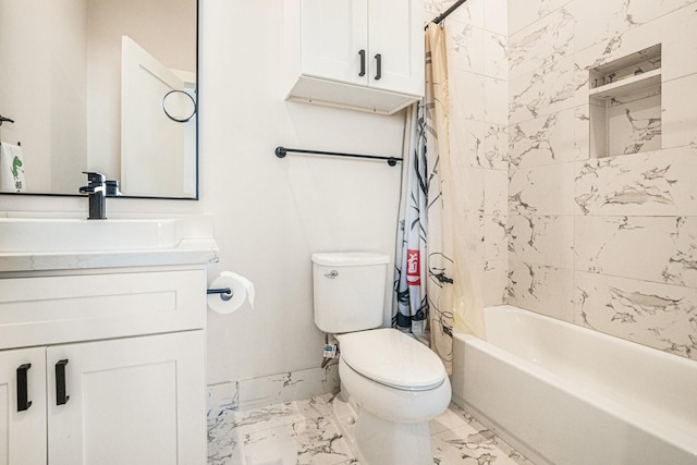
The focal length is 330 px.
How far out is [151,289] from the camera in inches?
35.8

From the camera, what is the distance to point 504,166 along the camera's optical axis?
2.16 m

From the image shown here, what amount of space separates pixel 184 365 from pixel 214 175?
89 centimetres

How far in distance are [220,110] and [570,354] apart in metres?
2.15

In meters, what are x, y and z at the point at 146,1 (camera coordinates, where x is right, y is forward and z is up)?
(-0.85, 1.40, 0.97)

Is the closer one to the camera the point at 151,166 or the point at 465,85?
the point at 151,166

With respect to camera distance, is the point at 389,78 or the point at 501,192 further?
the point at 501,192

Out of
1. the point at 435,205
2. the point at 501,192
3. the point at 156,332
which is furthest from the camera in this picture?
the point at 501,192

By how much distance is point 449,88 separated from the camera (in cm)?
169

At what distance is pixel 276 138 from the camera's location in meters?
1.65

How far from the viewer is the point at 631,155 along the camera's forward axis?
1543 millimetres

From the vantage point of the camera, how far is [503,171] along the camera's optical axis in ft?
7.09

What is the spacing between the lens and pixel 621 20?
1576 mm

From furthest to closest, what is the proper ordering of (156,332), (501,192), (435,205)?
(501,192)
(435,205)
(156,332)

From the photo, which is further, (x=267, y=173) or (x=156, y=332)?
(x=267, y=173)

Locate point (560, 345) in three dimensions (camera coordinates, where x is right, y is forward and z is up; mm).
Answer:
(1154, 1823, -617)

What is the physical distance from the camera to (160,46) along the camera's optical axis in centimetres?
143

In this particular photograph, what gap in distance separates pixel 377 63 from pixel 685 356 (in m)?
1.79

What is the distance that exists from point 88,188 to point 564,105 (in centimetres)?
224

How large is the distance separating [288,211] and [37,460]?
3.87 ft

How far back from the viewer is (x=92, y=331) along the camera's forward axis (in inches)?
33.9

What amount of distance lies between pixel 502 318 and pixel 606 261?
652mm

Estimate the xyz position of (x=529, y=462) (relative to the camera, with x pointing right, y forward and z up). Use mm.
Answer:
(732, 1352, -928)
